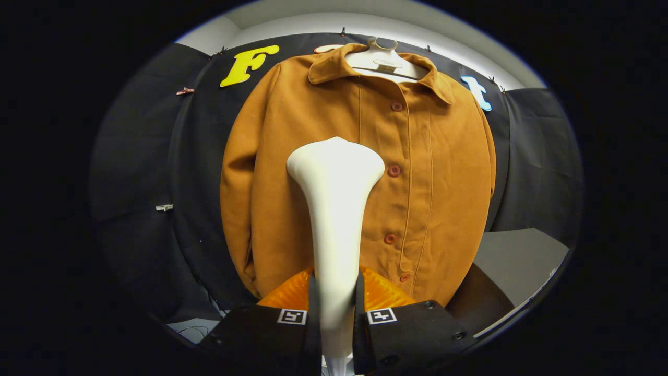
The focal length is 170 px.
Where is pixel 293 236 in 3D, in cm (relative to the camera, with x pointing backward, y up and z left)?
(-19.6, -5.8, 5.4)

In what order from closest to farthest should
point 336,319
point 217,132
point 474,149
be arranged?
point 336,319, point 474,149, point 217,132

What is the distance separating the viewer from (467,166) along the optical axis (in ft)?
0.62

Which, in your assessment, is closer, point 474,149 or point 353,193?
point 353,193

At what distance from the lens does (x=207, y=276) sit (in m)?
0.69

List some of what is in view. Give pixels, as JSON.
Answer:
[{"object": "pale hanger", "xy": [385, 61]}]

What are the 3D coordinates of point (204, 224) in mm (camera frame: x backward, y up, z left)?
(-604, -154, 618)

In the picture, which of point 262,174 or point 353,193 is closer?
point 353,193

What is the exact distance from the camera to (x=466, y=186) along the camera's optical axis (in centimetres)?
18.9

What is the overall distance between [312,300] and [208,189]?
2.383ft

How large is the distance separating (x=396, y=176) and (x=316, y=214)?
4.50 inches

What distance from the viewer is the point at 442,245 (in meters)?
0.20

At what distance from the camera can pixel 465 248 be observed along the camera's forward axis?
7.53 inches

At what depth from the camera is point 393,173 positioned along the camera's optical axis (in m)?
0.19

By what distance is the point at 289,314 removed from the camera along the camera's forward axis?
63 millimetres

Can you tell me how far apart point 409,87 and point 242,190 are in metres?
0.28

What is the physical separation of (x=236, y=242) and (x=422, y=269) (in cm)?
27.2

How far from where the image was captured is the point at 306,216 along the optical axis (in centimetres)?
19.5
